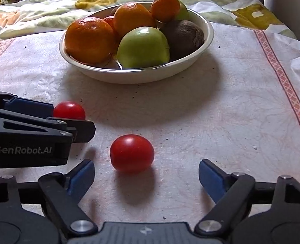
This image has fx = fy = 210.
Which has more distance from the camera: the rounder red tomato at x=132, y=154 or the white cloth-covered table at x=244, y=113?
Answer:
The white cloth-covered table
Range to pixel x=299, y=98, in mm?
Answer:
215mm
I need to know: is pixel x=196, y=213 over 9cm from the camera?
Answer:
Yes
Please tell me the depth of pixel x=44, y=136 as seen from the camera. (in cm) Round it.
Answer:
11cm
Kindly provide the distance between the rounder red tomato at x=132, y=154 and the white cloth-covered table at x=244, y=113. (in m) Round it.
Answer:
0.12m
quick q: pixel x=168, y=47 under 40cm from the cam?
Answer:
Yes
